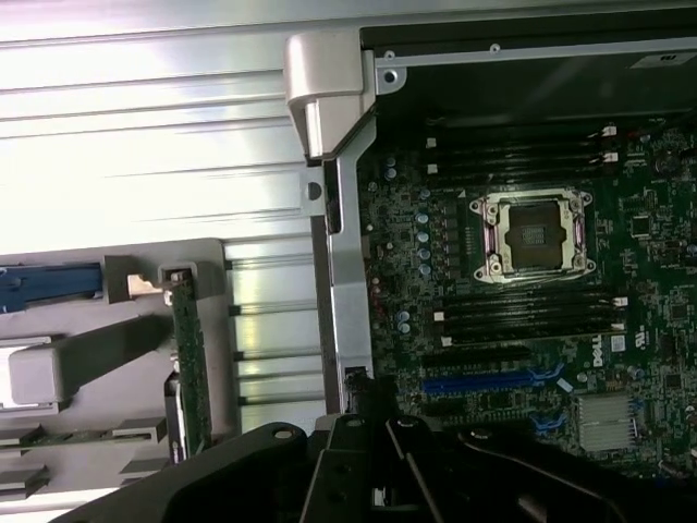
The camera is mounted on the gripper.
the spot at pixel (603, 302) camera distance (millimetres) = 350
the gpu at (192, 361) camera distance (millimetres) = 311
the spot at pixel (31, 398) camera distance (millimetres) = 225
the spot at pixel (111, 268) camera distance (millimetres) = 330
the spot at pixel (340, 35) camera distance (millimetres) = 197
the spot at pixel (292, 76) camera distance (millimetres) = 203
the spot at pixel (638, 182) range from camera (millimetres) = 352
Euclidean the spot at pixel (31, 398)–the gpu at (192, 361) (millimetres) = 102
